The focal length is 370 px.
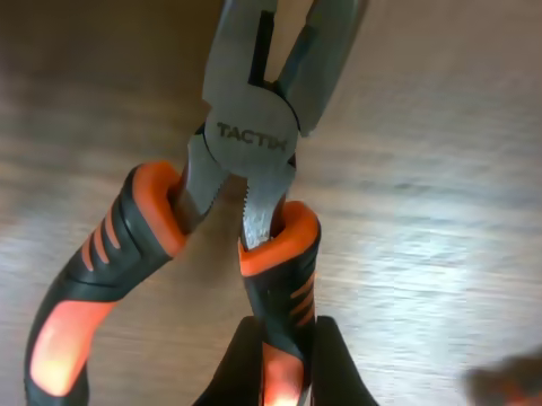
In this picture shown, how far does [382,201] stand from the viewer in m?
0.118

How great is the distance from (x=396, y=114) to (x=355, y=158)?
1.8cm

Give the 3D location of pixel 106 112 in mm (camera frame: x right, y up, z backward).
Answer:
(-49, 27, -111)

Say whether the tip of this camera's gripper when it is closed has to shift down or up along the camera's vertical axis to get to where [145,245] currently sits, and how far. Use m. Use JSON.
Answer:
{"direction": "up", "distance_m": 0.025}

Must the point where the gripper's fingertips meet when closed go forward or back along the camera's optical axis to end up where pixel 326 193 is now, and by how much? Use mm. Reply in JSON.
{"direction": "forward", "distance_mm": 24}

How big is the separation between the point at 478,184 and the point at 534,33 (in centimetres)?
4.4

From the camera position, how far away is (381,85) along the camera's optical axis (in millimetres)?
101

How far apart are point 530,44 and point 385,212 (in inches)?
2.38

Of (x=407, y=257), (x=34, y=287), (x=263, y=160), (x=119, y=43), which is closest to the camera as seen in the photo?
(x=263, y=160)

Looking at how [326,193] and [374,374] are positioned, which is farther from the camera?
[374,374]

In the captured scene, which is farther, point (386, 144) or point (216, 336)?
point (216, 336)

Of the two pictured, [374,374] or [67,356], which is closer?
[67,356]

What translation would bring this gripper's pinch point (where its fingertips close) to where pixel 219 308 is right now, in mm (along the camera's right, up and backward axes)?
(-23, -7, -52)

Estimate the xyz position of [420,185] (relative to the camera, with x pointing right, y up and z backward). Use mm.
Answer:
(48, 6, -115)

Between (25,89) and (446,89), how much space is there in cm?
12.2

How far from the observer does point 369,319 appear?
0.471 feet

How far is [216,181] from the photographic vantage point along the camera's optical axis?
0.080 metres

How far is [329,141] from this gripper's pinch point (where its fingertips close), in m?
0.057

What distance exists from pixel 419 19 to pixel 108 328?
6.32 inches

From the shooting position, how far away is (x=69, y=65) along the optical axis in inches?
4.16

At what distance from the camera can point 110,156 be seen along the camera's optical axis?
11.8 cm

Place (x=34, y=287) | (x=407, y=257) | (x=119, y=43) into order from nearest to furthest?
(x=119, y=43), (x=407, y=257), (x=34, y=287)

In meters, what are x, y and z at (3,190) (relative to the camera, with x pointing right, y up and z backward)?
(-0.091, 0.004, -0.127)

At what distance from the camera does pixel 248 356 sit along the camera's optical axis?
71 millimetres

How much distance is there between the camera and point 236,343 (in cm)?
7.7

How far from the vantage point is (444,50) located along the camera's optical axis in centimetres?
9.6

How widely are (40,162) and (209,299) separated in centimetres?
7.6
